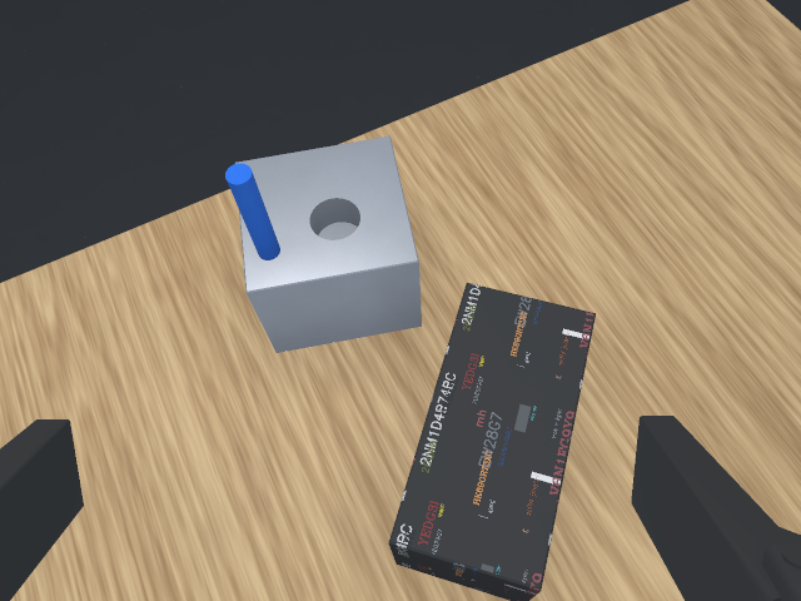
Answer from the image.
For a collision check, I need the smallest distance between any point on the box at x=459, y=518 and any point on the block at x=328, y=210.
20 mm
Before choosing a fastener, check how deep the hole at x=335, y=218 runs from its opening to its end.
18 mm
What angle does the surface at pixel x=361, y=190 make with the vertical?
90°
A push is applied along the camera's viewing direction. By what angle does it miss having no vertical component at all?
62°
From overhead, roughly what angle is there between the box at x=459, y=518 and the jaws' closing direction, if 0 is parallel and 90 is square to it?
73°
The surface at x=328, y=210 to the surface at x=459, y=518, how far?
138 mm
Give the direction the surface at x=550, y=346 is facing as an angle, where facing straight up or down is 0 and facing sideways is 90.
0°
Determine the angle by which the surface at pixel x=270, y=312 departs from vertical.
0°
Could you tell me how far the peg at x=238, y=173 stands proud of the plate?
49 mm
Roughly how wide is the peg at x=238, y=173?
9 mm
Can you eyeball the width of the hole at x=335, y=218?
21 mm
